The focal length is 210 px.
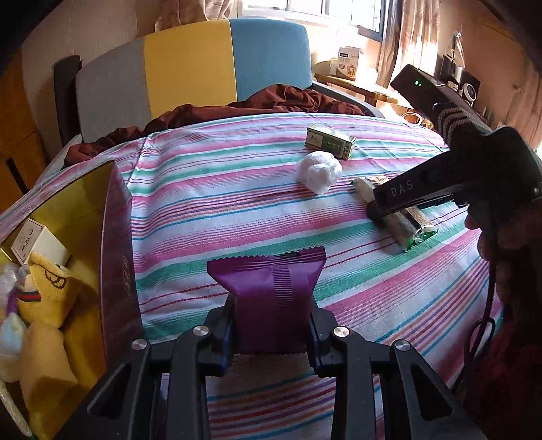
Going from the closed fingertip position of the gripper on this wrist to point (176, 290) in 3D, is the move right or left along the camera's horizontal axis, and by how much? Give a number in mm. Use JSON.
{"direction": "left", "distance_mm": 67}

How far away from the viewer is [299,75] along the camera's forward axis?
74.1 cm

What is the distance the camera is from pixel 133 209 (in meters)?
0.197

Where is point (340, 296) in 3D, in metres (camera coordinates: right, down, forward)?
(0.051, 0.043, 0.139)

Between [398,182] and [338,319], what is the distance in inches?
3.93

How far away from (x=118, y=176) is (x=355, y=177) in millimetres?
276

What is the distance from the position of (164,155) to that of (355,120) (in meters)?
0.411

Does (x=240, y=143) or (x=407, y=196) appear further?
(x=240, y=143)

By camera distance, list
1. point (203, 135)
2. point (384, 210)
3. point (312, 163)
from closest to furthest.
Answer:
point (384, 210) → point (312, 163) → point (203, 135)

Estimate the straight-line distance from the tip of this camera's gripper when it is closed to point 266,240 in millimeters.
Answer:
51

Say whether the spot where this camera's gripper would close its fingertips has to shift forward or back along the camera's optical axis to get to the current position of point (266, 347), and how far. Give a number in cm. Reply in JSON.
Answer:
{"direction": "back", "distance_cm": 4.3}

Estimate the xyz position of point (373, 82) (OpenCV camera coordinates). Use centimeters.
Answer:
(71.5, -106.3, 100.1)

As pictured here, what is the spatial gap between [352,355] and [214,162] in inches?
9.93

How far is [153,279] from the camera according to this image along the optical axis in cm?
14.3

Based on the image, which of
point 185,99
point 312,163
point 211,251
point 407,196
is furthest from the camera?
point 185,99

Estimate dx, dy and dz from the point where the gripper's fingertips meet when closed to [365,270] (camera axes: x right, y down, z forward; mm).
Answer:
(77, -7, 23)

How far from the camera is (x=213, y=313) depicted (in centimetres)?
9.0

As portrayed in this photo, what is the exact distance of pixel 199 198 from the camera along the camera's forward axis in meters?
0.201

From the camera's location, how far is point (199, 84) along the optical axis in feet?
2.126

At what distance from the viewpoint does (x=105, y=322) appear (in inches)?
2.79

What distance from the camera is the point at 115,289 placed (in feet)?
0.317

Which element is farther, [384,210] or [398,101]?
[398,101]

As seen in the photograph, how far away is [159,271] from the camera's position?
0.147m

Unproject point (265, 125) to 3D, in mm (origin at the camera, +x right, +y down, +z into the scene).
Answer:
(-8, -203, 340)

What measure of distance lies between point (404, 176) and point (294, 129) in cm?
27.5

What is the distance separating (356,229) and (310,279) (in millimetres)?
117

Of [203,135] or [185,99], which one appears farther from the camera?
[185,99]
